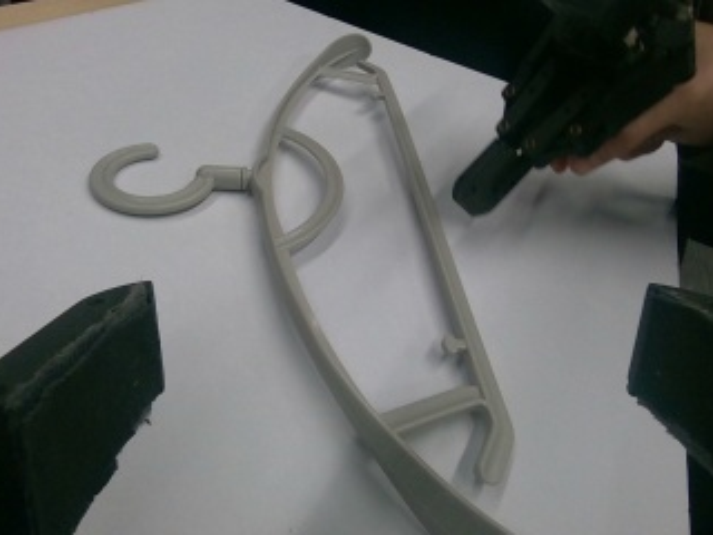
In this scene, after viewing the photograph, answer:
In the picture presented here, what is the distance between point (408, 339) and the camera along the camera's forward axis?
0.743ft

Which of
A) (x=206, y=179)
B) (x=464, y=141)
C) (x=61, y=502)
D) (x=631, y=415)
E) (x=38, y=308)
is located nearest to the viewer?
(x=61, y=502)

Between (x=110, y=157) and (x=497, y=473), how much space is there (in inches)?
10.21

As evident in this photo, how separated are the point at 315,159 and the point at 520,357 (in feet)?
0.586

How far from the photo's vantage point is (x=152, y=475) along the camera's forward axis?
16.2 cm

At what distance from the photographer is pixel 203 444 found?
17.3cm

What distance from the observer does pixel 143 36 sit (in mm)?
401

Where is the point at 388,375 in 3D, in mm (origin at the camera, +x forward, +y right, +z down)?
(210, 14, 47)

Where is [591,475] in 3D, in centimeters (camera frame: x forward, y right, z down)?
(19.5, 9.5, 8.4)

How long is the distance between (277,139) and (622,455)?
26.1 centimetres

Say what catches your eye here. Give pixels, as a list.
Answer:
- hanger (326,302)

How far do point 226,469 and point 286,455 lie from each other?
2.2 cm

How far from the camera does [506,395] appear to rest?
0.215 metres

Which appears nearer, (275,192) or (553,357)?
(553,357)

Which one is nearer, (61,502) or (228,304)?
(61,502)

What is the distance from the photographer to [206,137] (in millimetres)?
313

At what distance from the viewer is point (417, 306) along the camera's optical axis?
243 mm

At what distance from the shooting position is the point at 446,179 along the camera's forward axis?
0.334 metres
